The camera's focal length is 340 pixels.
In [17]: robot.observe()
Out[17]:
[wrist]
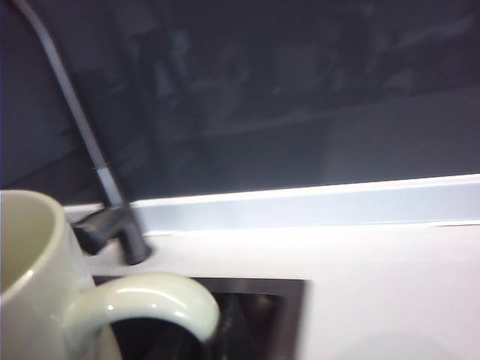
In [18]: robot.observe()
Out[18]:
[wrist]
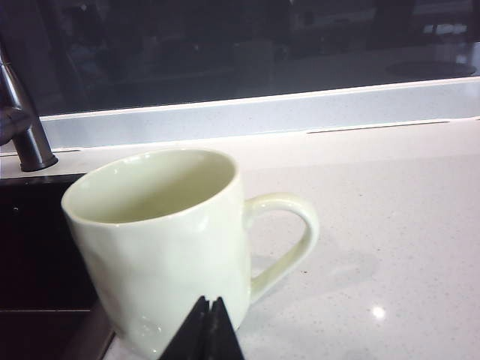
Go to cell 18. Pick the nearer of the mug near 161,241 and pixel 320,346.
The mug near 161,241 is the nearer one.
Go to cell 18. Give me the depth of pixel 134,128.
51.6 cm or so.
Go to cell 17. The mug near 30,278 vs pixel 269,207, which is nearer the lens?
Going with the mug near 30,278.
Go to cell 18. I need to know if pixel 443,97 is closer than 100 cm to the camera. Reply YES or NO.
YES
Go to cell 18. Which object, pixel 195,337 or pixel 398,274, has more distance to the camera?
The more distant is pixel 398,274.
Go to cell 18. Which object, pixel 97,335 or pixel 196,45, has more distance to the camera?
Pixel 196,45, by depth.
